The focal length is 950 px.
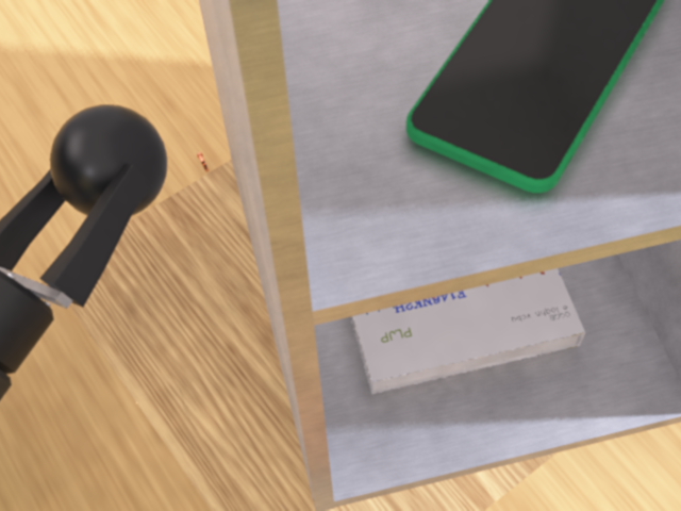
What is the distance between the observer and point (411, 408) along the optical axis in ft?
1.997

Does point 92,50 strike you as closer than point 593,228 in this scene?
No

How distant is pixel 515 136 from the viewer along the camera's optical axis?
1.324 feet

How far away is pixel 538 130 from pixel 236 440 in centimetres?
30.9

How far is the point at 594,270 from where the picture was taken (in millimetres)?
658

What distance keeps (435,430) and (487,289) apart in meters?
0.100

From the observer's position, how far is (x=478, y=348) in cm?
60.8

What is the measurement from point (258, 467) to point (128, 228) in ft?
0.699

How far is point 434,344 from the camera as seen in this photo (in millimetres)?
610

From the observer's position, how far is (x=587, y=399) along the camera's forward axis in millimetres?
609

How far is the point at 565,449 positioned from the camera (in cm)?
60.2

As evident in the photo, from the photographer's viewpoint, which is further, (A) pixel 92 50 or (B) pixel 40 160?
(A) pixel 92 50

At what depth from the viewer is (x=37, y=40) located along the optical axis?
809mm

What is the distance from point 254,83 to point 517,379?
0.406 meters

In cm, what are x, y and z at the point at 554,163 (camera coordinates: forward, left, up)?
(39.6, -8.8, 3.8)

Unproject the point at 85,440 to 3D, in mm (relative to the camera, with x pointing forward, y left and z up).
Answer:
(616, 167, -121)
